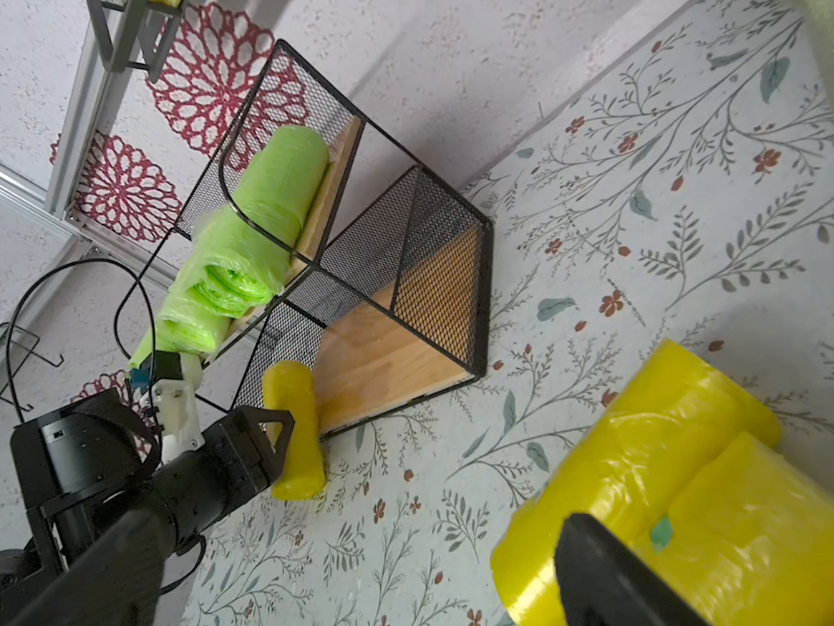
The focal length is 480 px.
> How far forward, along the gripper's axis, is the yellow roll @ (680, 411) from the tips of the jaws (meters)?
about 0.091 m
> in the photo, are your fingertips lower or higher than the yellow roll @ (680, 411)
lower
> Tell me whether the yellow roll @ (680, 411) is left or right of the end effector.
right
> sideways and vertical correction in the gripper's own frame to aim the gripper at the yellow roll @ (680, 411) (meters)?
right by 0.132 m, down by 0.049 m
